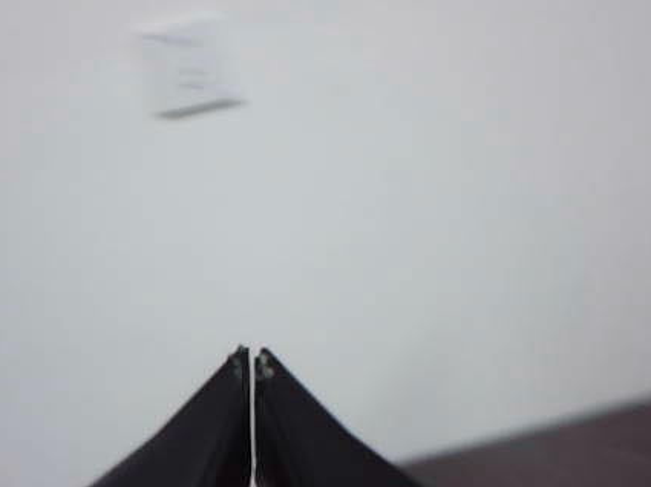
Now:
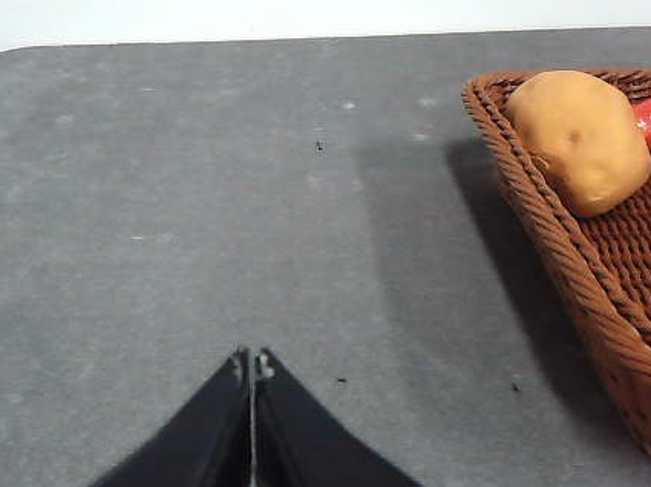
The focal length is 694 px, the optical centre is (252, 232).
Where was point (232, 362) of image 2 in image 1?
on the gripper
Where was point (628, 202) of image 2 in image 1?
out of view
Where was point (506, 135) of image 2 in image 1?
out of view
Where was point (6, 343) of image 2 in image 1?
out of view
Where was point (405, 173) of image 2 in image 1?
out of view
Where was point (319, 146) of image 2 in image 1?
out of view
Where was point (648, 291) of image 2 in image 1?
out of view
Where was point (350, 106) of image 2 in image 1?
out of view
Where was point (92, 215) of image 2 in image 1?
out of view
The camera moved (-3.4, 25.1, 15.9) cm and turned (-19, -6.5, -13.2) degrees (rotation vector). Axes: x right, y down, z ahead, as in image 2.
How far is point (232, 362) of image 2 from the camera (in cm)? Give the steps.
Same point in image 1: it moves with the camera, so can't triangulate
Depth by eye ≈ 12.1 cm
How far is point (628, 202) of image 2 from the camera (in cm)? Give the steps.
Same point in image 1: out of view, so can't triangulate
Depth by eye ≈ 39.4 cm
